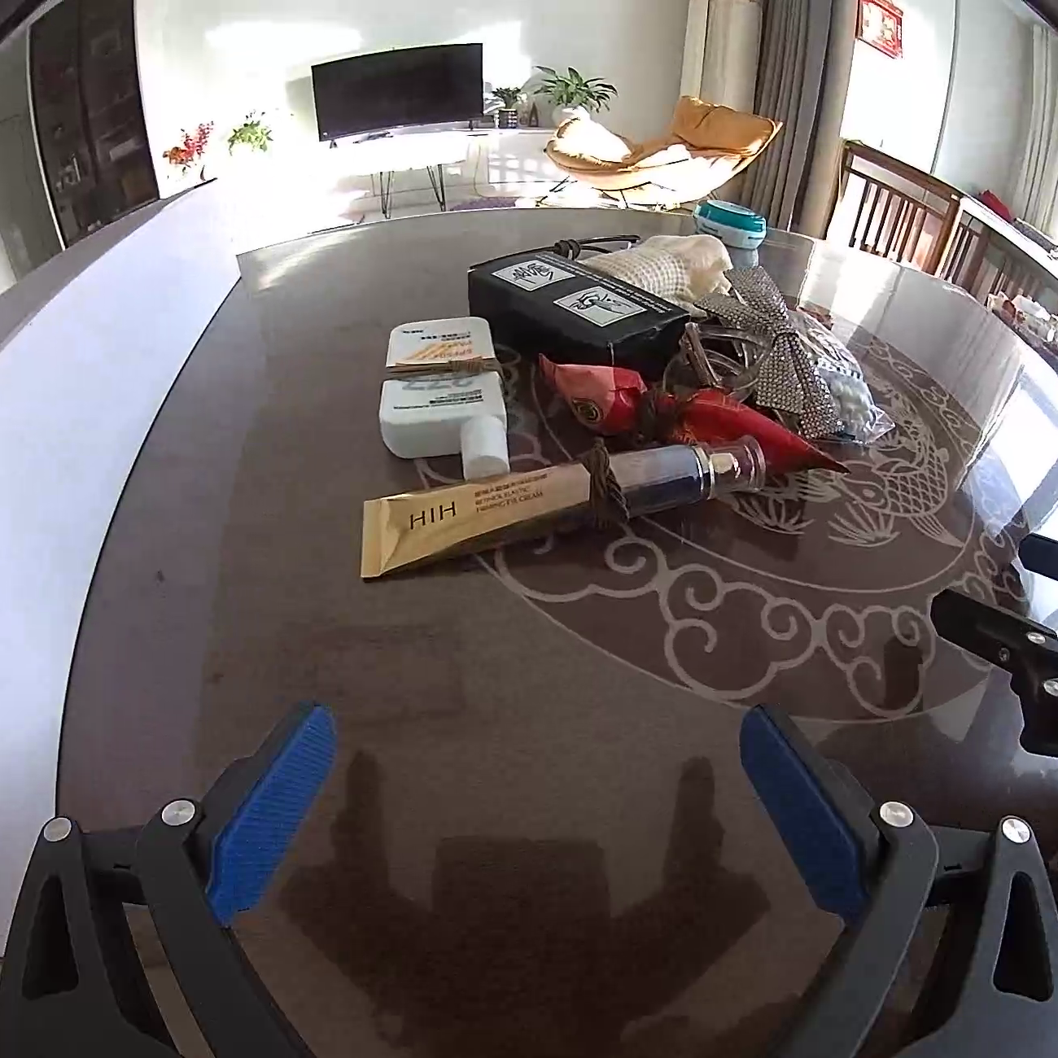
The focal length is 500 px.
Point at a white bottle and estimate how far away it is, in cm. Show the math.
Pixel: (434, 413)
Endpoints: (380, 406), (502, 395)
Size in pixels = sqrt((502 - 380)^2 + (406 - 395)^2) = 122 px
True size ≈ 4.7 cm
Depth = focal length * true size / size in pixels = 500 * 4.7 / 122 = 19.3 cm
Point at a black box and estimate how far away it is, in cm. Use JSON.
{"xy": [543, 303], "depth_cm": 20.0}
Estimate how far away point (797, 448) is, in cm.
15.7
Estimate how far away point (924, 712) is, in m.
0.129
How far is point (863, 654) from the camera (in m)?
0.143
